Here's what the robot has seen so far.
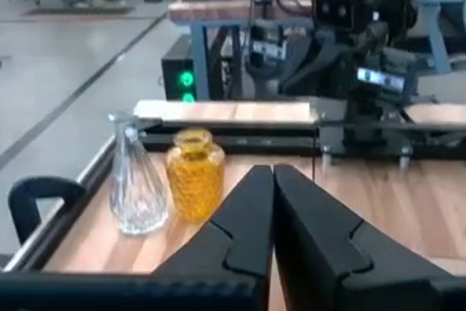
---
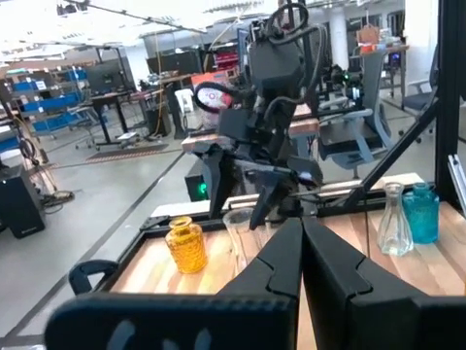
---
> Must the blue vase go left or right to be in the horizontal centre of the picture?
Left.
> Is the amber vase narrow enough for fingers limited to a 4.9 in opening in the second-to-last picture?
Yep.
